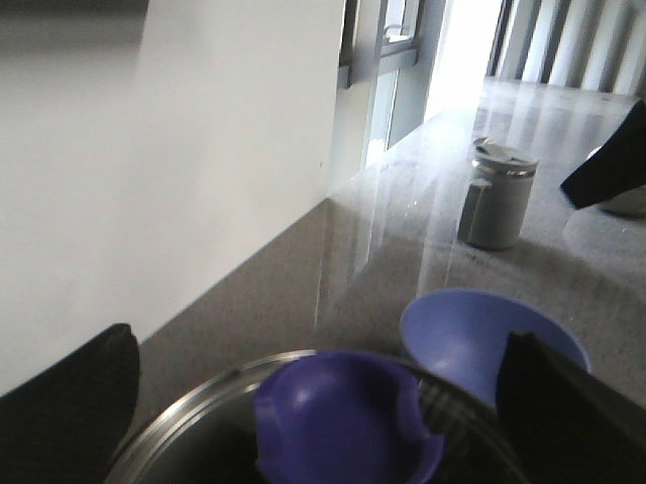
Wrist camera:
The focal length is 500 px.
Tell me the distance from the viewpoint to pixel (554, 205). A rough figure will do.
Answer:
around 88 centimetres
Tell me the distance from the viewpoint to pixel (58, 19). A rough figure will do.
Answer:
around 32 centimetres
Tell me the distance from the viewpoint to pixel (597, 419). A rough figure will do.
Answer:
around 8 centimetres
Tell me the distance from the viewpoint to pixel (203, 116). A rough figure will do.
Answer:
around 47 centimetres
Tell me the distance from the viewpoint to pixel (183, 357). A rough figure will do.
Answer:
around 45 centimetres
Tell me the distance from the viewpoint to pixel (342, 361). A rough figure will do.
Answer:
around 18 centimetres
